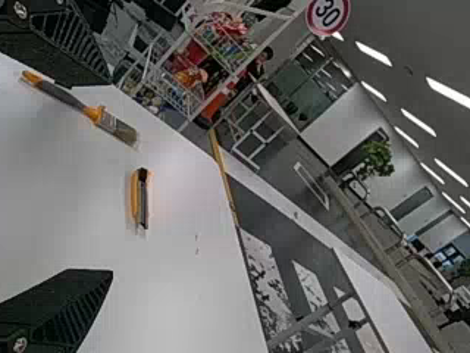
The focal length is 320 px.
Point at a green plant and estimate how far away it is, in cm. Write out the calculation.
Location: (379, 166)
Endpoints: (372, 141), (376, 173)
Apparent size = sqrt((376 - 372)^2 + (173 - 141)^2) = 32 px
Real size ≈ 72.1 cm
Depth = focal length * real size / apparent size = 320 * 72.1 / 32 = 721.0 cm
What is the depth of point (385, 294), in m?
1.43
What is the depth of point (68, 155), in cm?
49.8
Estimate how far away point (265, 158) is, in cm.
490.7
